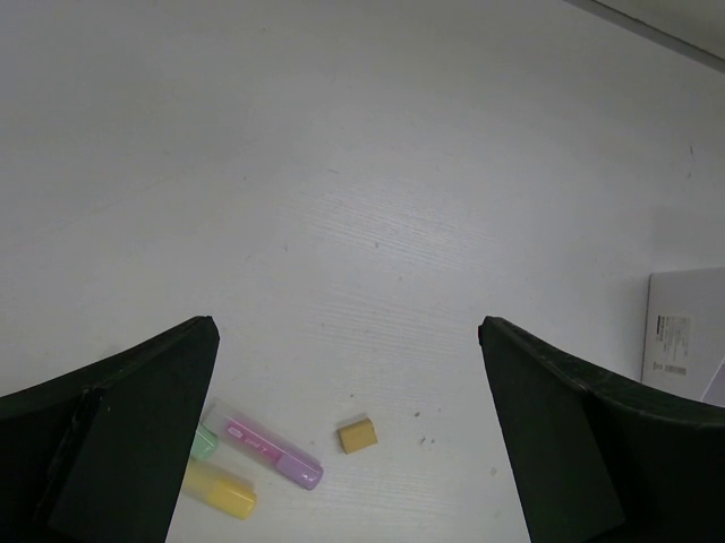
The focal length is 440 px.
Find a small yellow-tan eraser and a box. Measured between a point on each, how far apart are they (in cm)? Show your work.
Small yellow-tan eraser: pixel (358, 436), depth ≈ 41.6 cm
Box: pixel (683, 364), depth ≈ 47.4 cm
Gap in the image plane ≈ 35.5 cm
Depth gap = 47.4 - 41.6 = 5.8 cm
Straight-line distance = sqrt(gap in the image plane^2 + depth gap^2) = sqrt(35.5^2 + 5.8^2) = 36.0 cm
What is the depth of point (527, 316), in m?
0.480
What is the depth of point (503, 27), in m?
0.484
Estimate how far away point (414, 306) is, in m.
0.445
